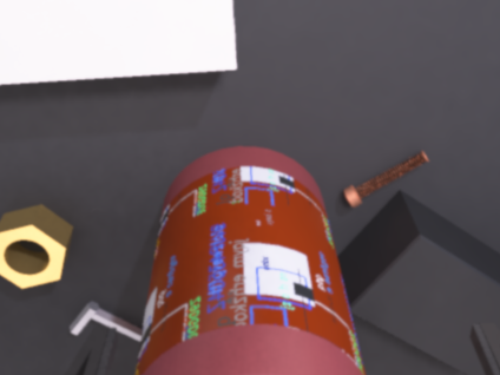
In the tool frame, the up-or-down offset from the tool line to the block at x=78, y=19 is 2 inches up.
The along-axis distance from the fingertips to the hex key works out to 4 inches.
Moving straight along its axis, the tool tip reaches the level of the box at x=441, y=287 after 3 inches.
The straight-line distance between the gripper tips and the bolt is 4 inches.
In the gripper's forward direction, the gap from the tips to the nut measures 3 inches.
